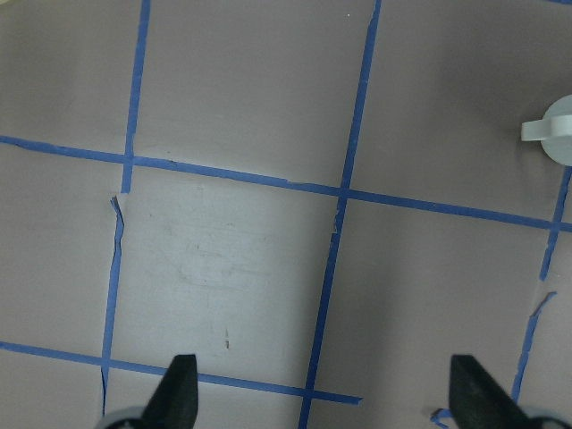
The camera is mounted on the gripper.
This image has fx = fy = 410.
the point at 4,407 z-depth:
48.9cm.
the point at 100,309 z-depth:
47.5cm.
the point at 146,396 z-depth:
48.6cm.
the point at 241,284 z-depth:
47.0cm.
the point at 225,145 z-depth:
45.2cm.
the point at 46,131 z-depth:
45.2cm.
